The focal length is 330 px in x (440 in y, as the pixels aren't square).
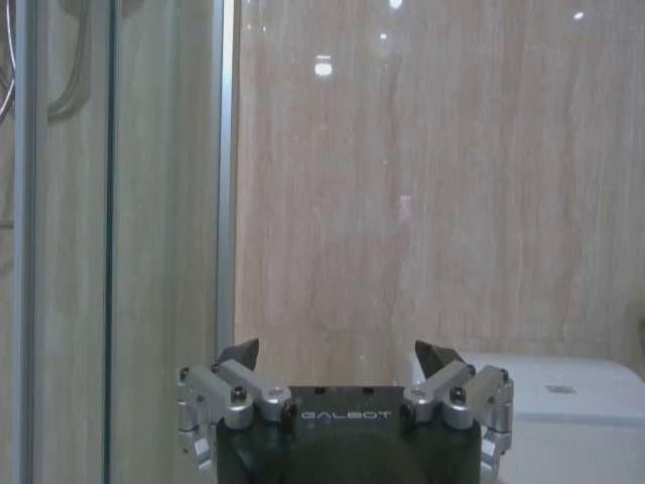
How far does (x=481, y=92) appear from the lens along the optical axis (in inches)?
28.80

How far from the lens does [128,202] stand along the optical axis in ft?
1.246

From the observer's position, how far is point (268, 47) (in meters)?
0.763

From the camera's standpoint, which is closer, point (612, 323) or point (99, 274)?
point (99, 274)

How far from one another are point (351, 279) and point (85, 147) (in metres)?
0.528

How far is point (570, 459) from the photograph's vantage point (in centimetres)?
40.7

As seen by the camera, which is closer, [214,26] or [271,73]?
[214,26]

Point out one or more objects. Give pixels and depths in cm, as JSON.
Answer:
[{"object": "wall", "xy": [338, 353], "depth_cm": 75.1}]

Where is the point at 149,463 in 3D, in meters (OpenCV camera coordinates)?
(-0.273, 0.249, 0.499)

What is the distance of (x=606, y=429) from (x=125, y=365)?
2.107 ft

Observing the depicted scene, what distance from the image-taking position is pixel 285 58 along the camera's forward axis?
76.1 cm

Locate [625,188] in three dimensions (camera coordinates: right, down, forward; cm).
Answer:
(68.0, -10.3, 73.5)

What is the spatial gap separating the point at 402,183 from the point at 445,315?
0.248 m

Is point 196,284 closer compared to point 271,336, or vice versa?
point 196,284

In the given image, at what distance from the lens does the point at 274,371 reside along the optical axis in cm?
75.5

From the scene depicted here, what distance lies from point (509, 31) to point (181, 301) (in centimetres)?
82.5

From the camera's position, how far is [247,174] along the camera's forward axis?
74.8cm

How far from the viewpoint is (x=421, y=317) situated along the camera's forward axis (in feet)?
2.454
